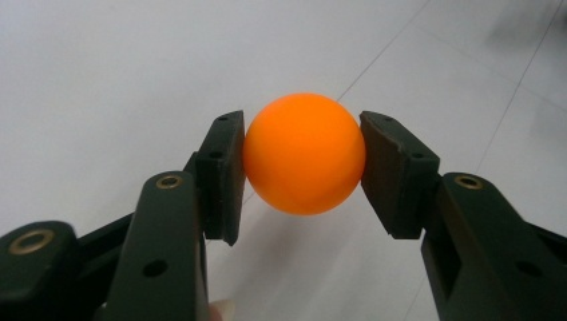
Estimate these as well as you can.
Prompt: What's the camera depth reading for the orange ball seen at 304,154? Give it in cm.
Response: 8.3 cm

Prompt: How far away does point 228,48 sit from the point where this was shot? Give it in cm.
Response: 19.5 cm

Prompt: Which is nearer to the camera, would you say: point 369,225 or point 215,31?
Response: point 369,225

Prompt: Between point 476,147 and the orange ball seen at 304,154, what's the distance? Give it in cm.
Response: 15.3 cm

